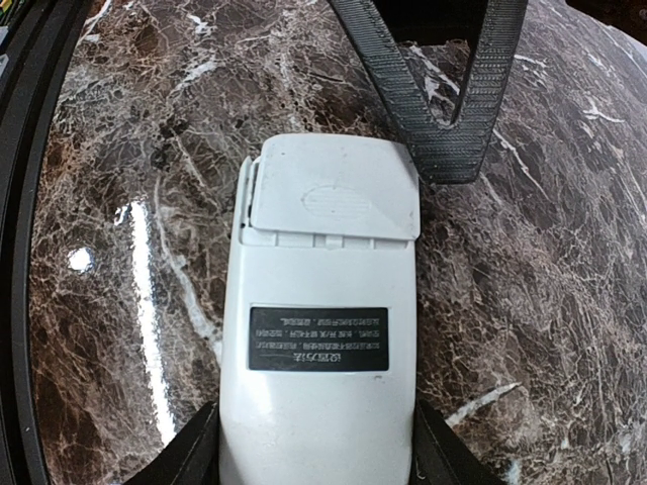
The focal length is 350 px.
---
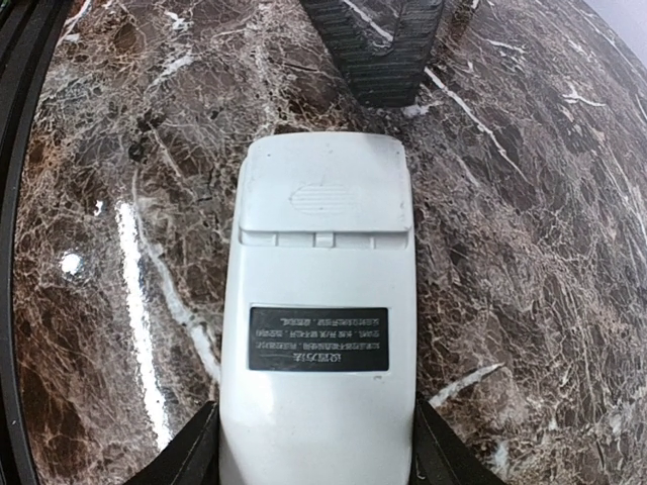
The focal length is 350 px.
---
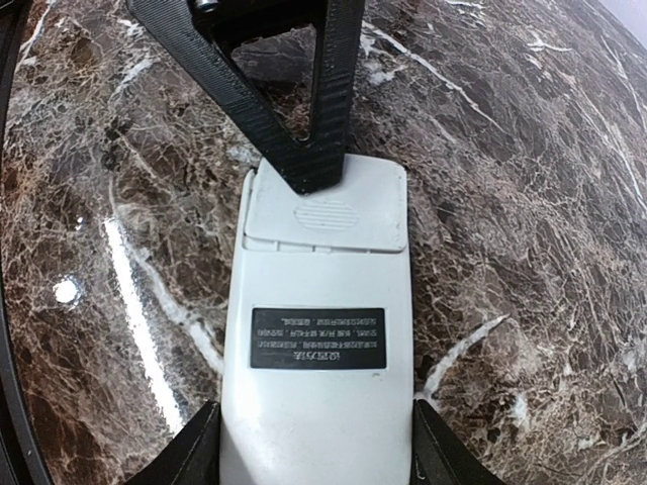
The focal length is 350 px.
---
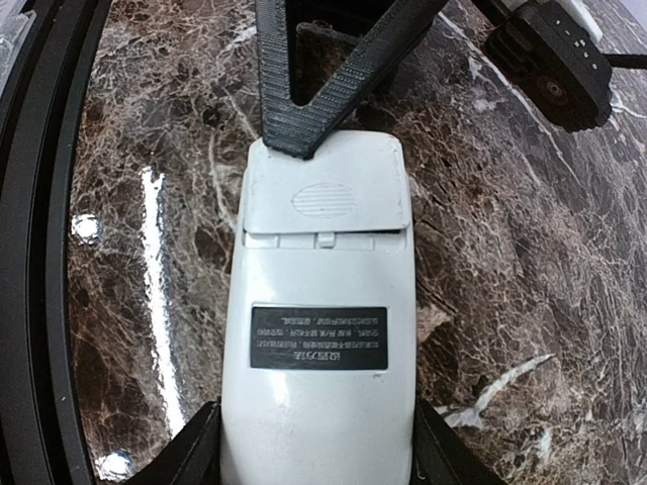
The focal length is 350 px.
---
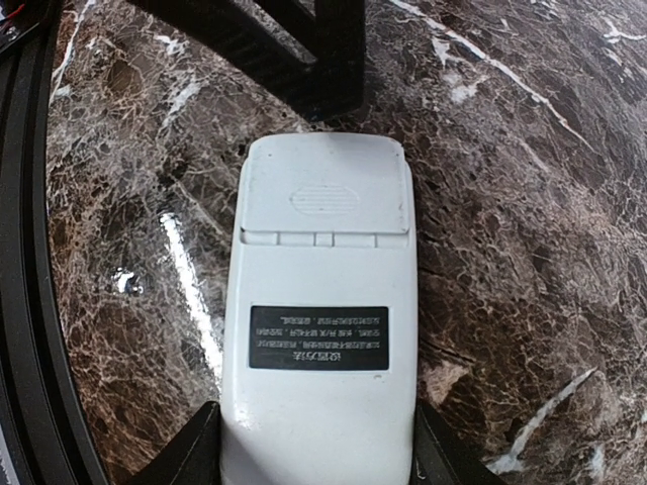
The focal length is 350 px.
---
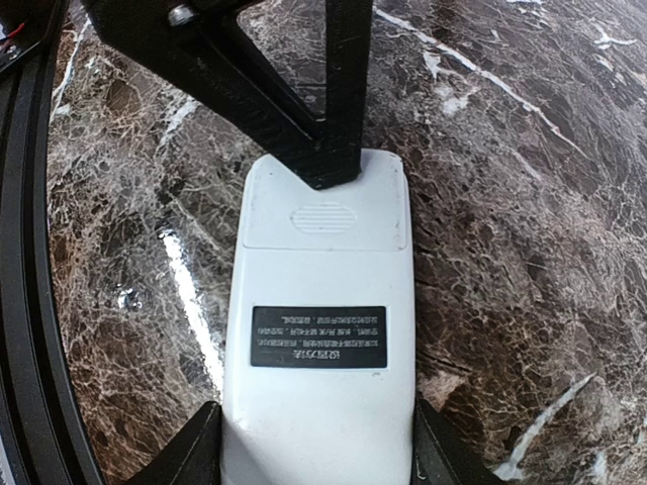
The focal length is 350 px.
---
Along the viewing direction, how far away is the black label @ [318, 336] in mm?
about 90 mm

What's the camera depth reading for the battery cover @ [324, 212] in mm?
about 102 mm

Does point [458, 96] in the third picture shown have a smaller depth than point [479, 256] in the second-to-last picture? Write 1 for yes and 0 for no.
0

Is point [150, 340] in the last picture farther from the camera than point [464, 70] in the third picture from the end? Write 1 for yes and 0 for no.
0

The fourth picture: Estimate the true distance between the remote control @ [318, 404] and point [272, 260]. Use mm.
about 41 mm

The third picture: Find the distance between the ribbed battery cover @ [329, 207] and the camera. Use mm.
about 104 mm

